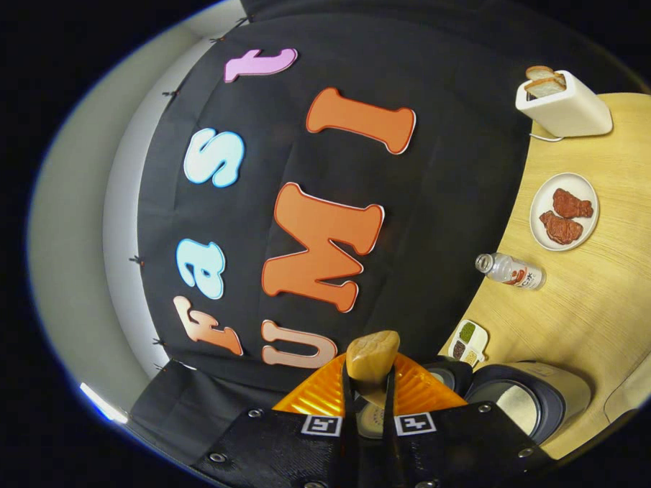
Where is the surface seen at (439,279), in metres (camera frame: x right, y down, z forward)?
(0.338, 0.120, 0.624)

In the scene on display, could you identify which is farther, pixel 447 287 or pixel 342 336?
pixel 342 336

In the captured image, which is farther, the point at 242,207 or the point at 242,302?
the point at 242,302

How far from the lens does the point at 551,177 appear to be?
0.340 metres

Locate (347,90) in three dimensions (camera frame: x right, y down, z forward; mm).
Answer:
(38, -479, 507)

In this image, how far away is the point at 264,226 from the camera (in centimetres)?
64.7

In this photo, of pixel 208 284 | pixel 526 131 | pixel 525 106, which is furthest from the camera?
pixel 208 284

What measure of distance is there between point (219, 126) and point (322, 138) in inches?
13.73

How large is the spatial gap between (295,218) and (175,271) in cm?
54.8

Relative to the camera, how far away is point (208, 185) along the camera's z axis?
0.642 m

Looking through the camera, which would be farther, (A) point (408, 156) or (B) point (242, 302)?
(B) point (242, 302)

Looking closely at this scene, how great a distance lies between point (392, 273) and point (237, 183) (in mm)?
541

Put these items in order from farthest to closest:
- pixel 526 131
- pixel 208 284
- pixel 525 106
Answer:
pixel 208 284 > pixel 526 131 > pixel 525 106

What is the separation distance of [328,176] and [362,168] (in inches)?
3.65

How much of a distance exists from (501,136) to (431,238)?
1.423ft

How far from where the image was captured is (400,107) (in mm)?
501

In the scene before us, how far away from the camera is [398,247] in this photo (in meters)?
0.614

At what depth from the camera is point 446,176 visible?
21.28 inches

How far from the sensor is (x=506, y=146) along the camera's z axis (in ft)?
1.559

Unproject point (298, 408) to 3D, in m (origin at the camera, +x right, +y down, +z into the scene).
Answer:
(-0.016, 0.079, 0.076)

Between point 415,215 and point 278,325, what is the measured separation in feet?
1.953

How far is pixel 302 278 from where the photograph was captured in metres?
0.669

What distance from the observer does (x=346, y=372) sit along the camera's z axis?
0.351 ft
